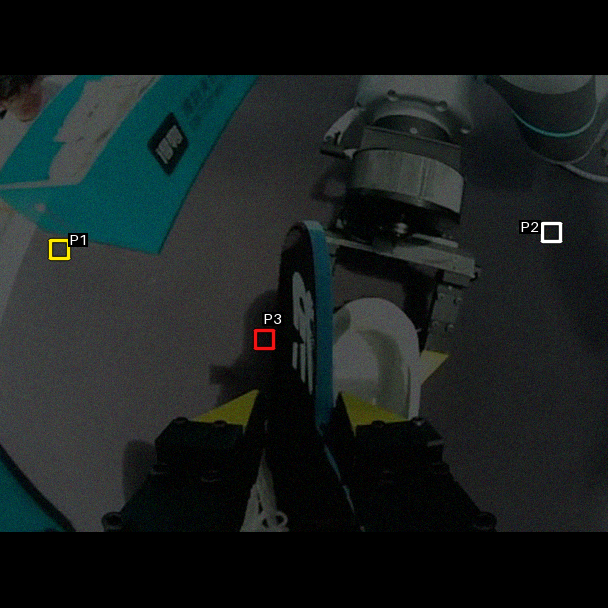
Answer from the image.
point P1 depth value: 34.2 centimetres
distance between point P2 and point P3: 35.1 centimetres
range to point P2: 26.5 centimetres
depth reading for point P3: 27.1 centimetres
